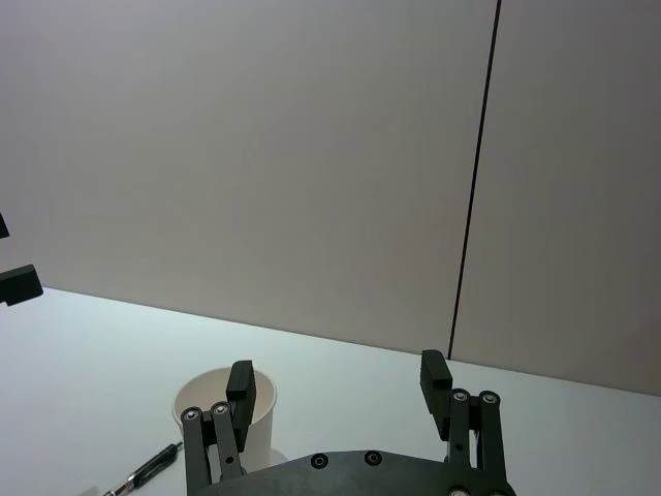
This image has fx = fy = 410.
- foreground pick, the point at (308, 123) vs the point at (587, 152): the point at (587, 152)
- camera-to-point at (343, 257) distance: 60.1 centimeters
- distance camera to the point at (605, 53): 42.3 centimeters
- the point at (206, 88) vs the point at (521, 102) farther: the point at (206, 88)
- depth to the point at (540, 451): 45.0 centimeters
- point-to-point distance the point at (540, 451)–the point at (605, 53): 43.5 centimeters
